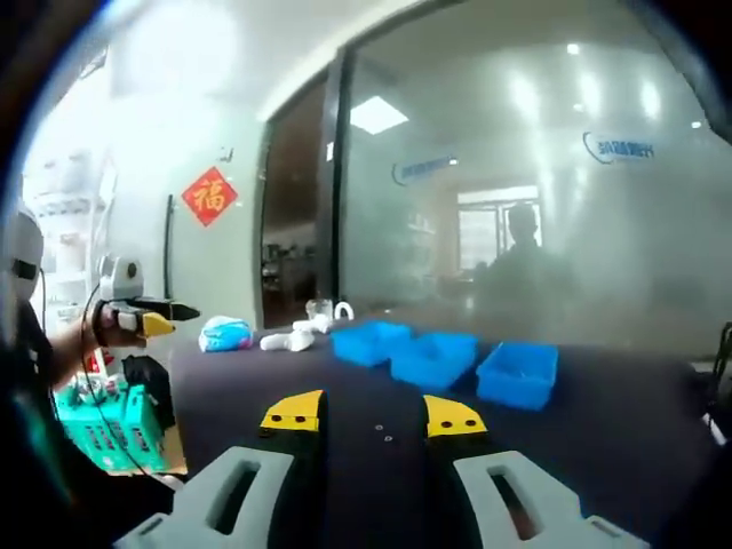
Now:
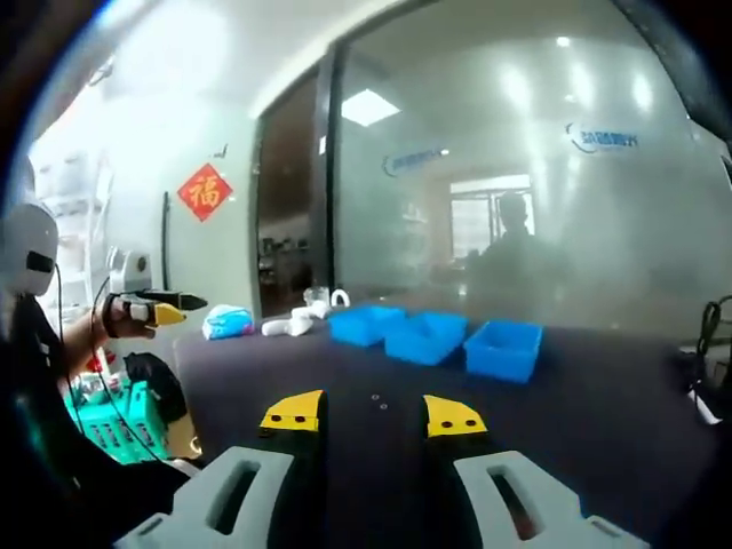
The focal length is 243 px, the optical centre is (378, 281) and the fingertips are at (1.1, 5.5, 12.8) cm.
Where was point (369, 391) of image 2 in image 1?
[373, 418]
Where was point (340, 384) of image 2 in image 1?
[341, 397]
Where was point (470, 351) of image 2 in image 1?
[483, 378]
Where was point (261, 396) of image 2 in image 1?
[256, 413]
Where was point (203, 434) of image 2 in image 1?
[191, 452]
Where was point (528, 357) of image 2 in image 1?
[544, 385]
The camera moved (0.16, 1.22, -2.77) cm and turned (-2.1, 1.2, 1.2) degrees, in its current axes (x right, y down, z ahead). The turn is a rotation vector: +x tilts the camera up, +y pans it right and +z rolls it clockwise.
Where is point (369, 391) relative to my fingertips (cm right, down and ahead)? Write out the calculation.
Match in image 1: (373, 418)
Lens distortion: too large to triangulate
Depth: about 32.1 cm
Right of the camera: about -1.4 cm
Down from the camera: about 15.6 cm
From the fingertips = (right, down, depth) - fingertips = (-1.4, 15.6, 32.1) - (1.1, 5.5, 12.8) = (-2.5, 10.1, 19.3) cm
Between the fingers? no
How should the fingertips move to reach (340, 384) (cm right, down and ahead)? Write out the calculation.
Match in image 1: (341, 397)
Lens distortion: too large to triangulate
Depth: about 34.0 cm
Right of the camera: about -5.8 cm
Down from the camera: about 15.5 cm
From the fingertips = (right, down, depth) - fingertips = (-5.8, 15.5, 34.0) - (1.1, 5.5, 12.8) = (-6.9, 10.0, 21.2) cm
Between the fingers? no
